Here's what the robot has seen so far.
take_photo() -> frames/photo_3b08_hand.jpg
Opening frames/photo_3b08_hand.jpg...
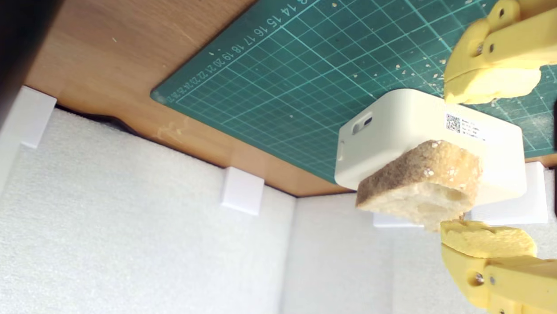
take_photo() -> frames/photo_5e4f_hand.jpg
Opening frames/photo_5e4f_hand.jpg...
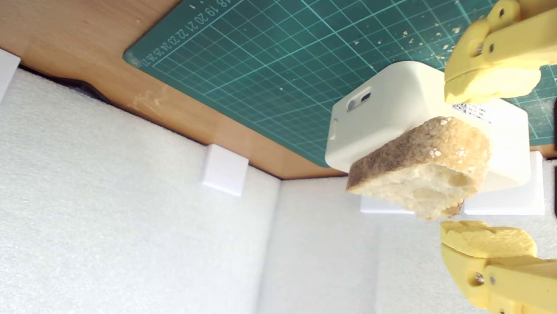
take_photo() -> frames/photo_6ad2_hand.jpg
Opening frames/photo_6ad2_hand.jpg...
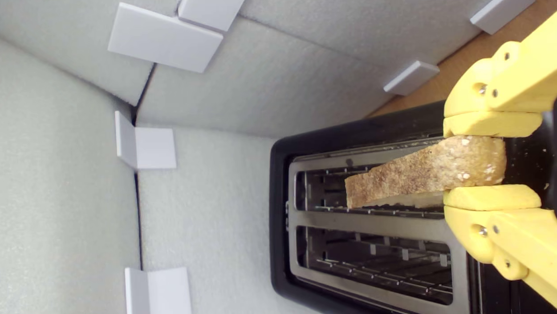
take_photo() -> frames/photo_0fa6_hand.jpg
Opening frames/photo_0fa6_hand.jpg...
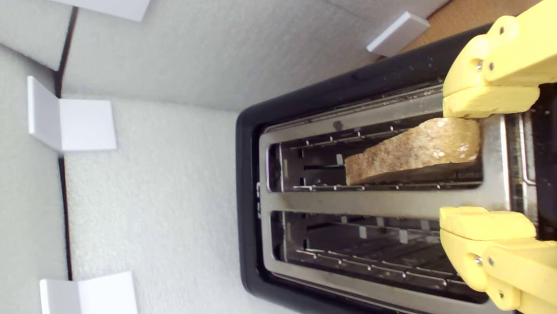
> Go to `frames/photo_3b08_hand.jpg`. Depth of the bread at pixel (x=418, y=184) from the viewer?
23.8 centimeters
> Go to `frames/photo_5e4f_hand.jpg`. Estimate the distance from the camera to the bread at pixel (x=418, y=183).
24.9 centimeters
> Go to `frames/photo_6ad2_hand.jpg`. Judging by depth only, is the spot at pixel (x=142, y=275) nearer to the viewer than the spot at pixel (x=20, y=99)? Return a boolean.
false
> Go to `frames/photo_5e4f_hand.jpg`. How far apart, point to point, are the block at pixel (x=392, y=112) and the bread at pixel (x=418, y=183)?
5.6 centimeters
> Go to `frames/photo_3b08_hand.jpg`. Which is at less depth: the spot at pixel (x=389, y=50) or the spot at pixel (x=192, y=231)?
the spot at pixel (x=389, y=50)
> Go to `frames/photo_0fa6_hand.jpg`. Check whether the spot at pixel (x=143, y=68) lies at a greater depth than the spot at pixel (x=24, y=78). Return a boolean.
true
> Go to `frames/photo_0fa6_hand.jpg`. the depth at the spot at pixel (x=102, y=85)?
44.9 centimeters
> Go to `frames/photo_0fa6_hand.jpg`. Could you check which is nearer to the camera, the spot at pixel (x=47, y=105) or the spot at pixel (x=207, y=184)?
the spot at pixel (x=47, y=105)
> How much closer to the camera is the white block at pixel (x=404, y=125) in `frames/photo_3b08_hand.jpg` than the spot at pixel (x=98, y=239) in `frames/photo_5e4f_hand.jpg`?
13.6 centimeters
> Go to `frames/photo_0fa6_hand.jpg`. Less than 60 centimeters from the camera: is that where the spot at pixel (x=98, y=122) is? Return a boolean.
true
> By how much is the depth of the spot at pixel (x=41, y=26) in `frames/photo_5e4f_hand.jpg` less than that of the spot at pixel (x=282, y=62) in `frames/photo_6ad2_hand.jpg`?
19.4 centimeters
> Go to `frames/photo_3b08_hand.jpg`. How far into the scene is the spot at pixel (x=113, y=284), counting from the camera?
41.7 centimeters
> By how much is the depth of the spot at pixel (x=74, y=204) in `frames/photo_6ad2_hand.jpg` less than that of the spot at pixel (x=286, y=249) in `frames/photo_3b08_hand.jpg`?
23.7 centimeters
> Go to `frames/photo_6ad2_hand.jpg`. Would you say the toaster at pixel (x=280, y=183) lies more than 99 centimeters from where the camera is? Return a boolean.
false
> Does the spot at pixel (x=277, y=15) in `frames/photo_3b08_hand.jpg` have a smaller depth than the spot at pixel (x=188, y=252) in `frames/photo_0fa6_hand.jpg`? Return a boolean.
true
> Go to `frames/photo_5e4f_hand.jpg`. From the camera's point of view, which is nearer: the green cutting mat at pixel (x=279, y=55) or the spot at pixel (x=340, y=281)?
the green cutting mat at pixel (x=279, y=55)
